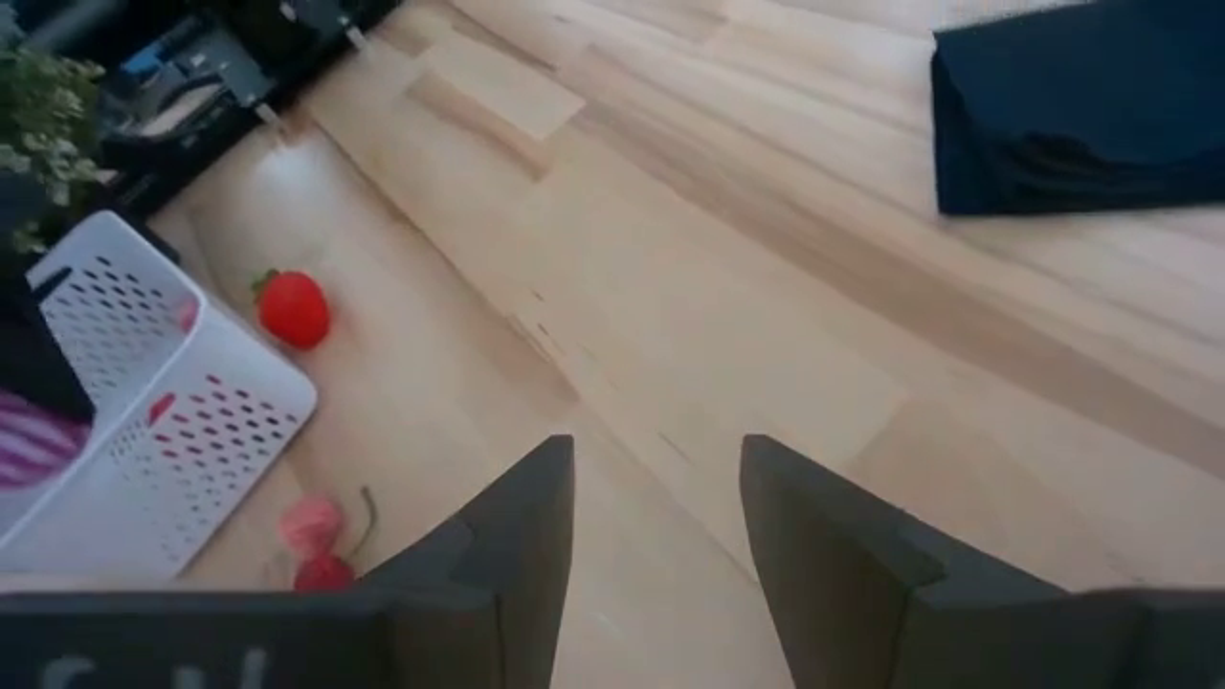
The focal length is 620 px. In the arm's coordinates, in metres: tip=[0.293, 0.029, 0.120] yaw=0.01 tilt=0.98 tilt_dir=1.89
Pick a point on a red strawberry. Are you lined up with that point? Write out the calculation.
Red strawberry: at (291, 305)
Where the gripper would land if lowered straight down: (801, 587)
Error right in the picture ≈ -0.264 m
Error up in the picture ≈ 0.173 m
Picture right, in the arm's axes = (cos(yaw), sin(yaw)) = (cos(0.01), sin(0.01)) = (1.000, 0.010)
Picture up, in the arm's axes = (-sin(yaw), cos(yaw)) = (-0.010, 1.000)
Move = error right × picture right + error up × picture up = -0.264 × (1.000, 0.010) + 0.173 × (-0.010, 1.000) = (-0.266, 0.170) m
Goal = tip + move = (0.293, 0.029) + (-0.266, 0.170) = (0.027, 0.199) m
Distance to move = √((-0.266)² + 0.170²) = 0.316 m
Lined up (within 0.02 m)? 0.316 ≥ 0.02, so no
